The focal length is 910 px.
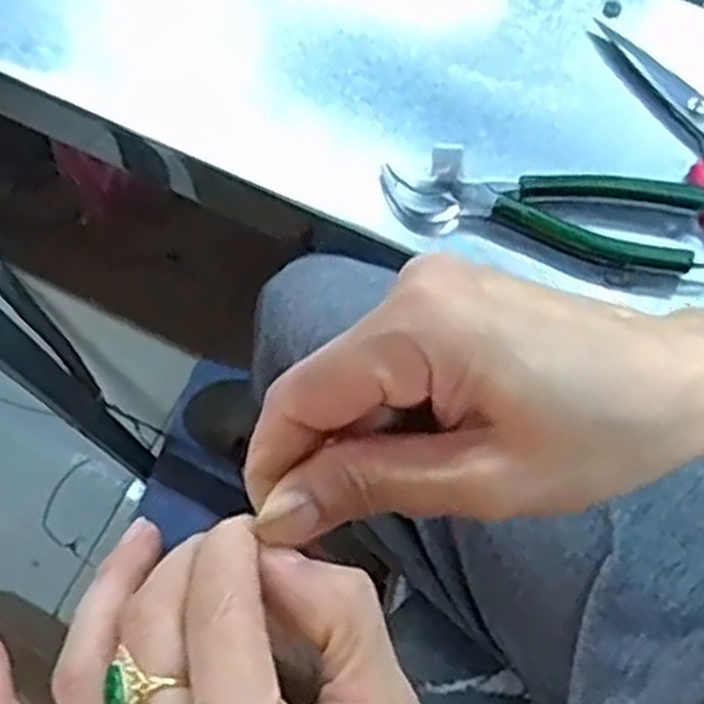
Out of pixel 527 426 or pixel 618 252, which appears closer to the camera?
pixel 527 426

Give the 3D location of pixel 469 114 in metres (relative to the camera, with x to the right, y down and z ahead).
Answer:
(0.071, -0.143, 0.545)

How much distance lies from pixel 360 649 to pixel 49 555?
1.139 m

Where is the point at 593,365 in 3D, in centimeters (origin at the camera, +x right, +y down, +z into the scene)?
(5.8, 0.3, 21.6)

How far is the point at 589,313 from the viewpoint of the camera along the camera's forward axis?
8.87 inches

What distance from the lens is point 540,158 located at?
0.531 meters

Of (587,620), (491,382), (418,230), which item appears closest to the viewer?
(491,382)

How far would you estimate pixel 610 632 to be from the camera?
0.465m

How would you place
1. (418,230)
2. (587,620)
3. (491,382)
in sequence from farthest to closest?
1. (418,230)
2. (587,620)
3. (491,382)

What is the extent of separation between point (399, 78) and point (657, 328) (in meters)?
0.371

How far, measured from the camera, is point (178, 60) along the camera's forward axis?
569mm

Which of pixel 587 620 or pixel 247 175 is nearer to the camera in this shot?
pixel 587 620

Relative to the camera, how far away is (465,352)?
213 mm

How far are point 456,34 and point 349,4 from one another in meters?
0.071

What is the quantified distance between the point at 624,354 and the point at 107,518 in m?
1.131

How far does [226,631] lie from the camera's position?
0.665 ft

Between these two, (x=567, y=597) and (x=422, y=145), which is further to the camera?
(x=422, y=145)

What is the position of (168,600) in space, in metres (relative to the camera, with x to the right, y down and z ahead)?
(-0.043, 0.059, 0.215)

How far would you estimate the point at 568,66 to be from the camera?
0.554 meters

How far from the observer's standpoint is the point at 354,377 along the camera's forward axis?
0.720ft

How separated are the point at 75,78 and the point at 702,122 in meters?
0.381

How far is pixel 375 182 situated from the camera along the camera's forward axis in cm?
53.1

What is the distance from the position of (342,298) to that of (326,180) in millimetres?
78
